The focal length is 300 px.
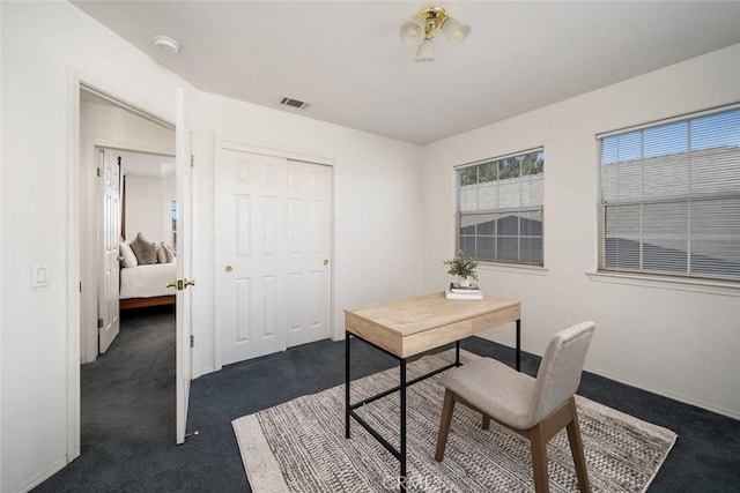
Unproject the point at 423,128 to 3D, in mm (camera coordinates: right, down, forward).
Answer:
(649, -1423, 3562)

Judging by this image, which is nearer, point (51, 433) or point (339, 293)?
point (51, 433)

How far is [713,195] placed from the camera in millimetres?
2117

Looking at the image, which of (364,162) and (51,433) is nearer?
(51,433)

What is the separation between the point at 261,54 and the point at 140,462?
8.66ft

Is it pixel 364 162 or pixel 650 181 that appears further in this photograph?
pixel 364 162

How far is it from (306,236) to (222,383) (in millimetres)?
1620

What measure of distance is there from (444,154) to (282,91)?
2.23m

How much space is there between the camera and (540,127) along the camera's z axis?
2953 mm

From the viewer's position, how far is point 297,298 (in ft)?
10.8

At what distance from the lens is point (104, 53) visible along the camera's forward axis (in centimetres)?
181

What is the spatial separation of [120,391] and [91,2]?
2.65m

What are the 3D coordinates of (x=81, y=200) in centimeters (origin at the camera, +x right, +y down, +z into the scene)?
(-275, -44, 281)

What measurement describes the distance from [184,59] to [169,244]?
5.59 meters

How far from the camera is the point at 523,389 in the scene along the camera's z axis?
1463 millimetres

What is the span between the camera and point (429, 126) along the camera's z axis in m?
3.48

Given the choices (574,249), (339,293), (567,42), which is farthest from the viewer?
(339,293)

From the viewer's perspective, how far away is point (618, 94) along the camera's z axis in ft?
8.05

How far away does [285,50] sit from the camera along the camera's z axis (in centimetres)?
204

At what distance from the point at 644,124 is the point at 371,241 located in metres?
2.76

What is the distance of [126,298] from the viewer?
423 cm

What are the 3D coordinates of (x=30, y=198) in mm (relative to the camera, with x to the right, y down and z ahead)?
(-1687, -241, 1468)

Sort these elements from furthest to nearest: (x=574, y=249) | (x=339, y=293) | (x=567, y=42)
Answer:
(x=339, y=293)
(x=574, y=249)
(x=567, y=42)
